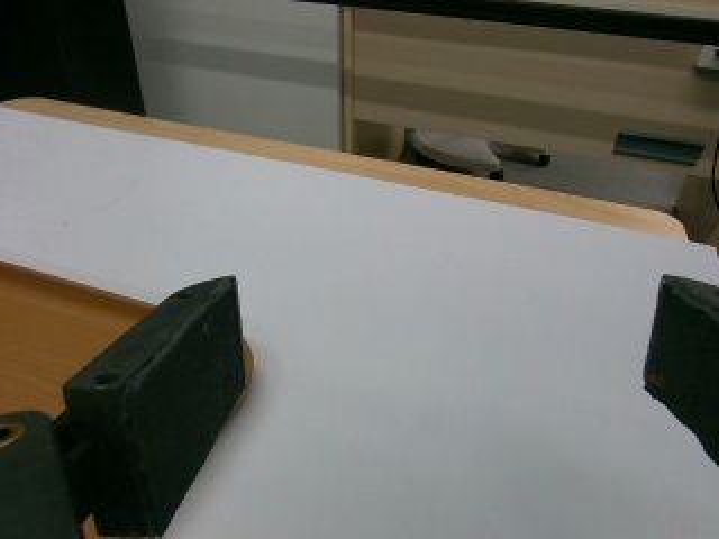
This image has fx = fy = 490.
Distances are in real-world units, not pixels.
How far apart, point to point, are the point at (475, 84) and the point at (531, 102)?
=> 0.159 meters
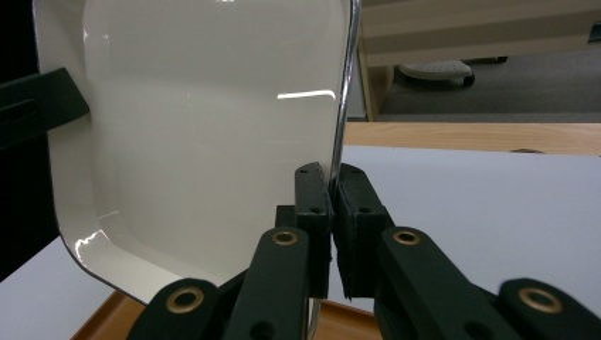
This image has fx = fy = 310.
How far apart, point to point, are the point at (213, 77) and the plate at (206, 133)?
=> 0.030 meters
